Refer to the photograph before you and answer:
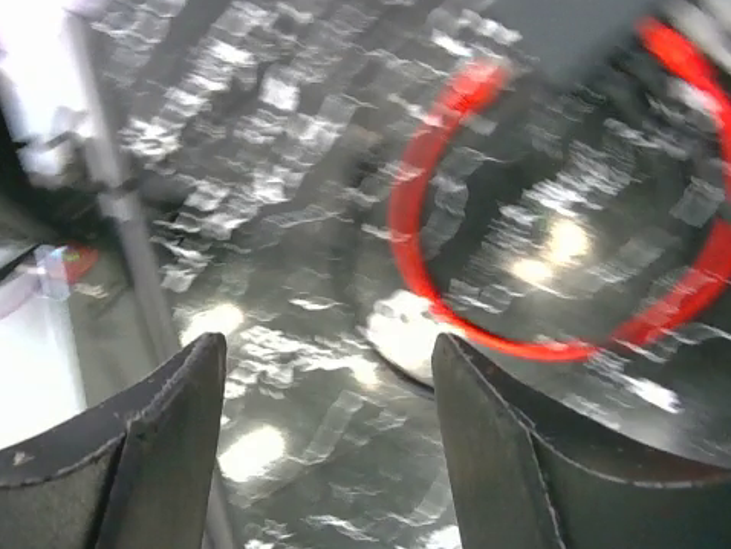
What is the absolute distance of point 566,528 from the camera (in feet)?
0.22

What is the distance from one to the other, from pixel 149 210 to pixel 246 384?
0.699 ft

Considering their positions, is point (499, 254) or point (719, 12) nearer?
point (719, 12)

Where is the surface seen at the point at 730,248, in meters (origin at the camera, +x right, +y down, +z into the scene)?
(0.175, -0.013, 0.293)

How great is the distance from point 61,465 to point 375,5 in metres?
0.44

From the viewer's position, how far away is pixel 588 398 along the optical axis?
0.32 meters

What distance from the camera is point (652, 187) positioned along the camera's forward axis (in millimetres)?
317

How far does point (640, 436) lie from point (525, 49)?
0.709 ft

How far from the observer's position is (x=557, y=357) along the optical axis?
0.33 metres

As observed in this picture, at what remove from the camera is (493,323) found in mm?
354

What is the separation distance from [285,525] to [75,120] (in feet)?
1.66

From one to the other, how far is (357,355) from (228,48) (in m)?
0.31

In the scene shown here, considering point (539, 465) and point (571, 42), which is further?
point (571, 42)

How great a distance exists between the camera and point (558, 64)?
0.33m

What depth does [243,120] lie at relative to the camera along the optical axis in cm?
50.3

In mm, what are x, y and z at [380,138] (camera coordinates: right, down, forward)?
(10, -95, 420)

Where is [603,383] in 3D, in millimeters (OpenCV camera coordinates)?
(123, 56, 316)

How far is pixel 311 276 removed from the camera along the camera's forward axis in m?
0.44

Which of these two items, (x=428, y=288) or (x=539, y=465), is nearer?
(x=539, y=465)

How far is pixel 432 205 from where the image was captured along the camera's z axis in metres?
0.39

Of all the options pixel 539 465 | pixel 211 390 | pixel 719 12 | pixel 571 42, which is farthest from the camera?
pixel 571 42

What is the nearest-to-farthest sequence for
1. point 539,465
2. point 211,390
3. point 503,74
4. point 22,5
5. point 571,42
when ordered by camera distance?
point 539,465, point 211,390, point 571,42, point 503,74, point 22,5

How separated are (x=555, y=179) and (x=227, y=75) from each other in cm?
31.8
